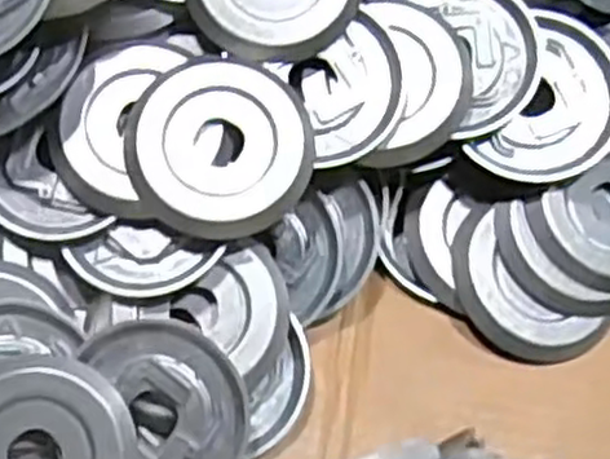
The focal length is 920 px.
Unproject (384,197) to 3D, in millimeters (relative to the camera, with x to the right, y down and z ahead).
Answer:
(39, -16, 455)

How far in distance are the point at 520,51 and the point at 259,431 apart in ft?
0.726

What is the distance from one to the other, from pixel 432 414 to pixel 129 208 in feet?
0.563

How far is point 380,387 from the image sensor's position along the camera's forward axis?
443mm

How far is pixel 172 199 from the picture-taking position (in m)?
0.405

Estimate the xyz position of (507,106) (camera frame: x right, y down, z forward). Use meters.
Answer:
(0.098, -0.060, 0.450)

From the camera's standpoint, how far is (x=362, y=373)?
44.6cm

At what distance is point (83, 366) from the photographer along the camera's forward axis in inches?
15.79

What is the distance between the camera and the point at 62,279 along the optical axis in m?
0.426

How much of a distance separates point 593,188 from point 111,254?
238mm

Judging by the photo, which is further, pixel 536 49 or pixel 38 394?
pixel 536 49

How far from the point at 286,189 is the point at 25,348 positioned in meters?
0.138

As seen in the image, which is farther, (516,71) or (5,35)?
(516,71)

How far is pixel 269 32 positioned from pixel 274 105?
0.116 feet

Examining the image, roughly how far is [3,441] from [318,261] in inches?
6.46

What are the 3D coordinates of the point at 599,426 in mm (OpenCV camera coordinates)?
(136, 91, 440)

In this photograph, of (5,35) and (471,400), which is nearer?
(5,35)

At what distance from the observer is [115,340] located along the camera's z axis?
1.331ft

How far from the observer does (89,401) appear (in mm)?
393

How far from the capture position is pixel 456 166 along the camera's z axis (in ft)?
1.487

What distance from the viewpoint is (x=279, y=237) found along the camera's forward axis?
0.444 metres
